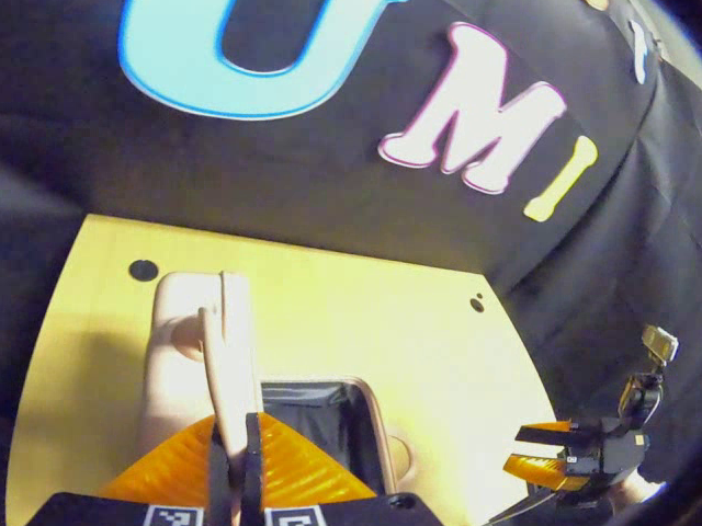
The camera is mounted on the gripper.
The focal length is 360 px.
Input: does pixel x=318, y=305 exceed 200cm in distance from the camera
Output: No.
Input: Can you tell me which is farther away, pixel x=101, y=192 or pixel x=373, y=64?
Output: pixel x=101, y=192
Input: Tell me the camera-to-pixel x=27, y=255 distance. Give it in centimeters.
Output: 48
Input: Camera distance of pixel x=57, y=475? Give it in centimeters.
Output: 25
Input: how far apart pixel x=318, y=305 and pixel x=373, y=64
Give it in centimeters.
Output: 51
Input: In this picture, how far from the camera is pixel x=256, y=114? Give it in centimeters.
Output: 41
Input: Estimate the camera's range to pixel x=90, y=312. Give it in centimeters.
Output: 45
